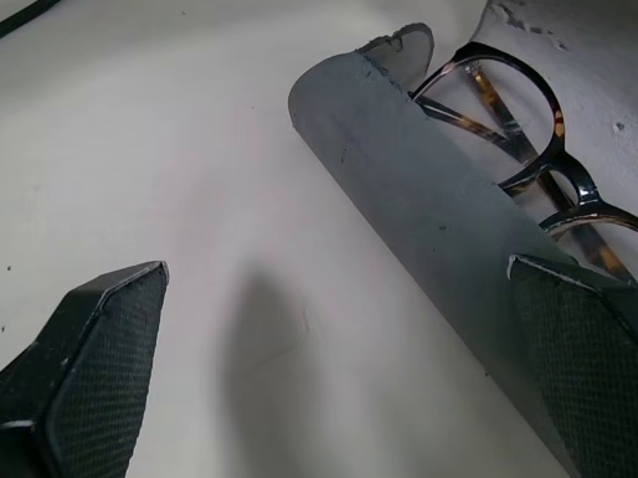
Compare the depth of the spot at (265, 234) and the case located at (444, 220); which is closer to the camera? Answer in a sentence.
The case located at (444, 220) is closest.
Compute the depth of the spot at (539, 240) in camera coordinates. Answer in a sentence.
The camera is 10.2 cm from the spot at (539, 240).
Which is farther from the spot the photo was taken from, the spot at (513, 127) or the spot at (77, 438)? Tell me briefly.
the spot at (513, 127)
How far does the spot at (380, 188) lie from the point of view of this shot? Tell me briefly.
About 13.3 cm.
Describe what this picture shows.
A pair of dark tortoiseshell glasses lies in a worn, open grey case on a white surface, with two black textured gripper fingers at the lower edges of the view.
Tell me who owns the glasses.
Can't tell from the photo.
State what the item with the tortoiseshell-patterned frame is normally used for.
Helping someone see clearly.
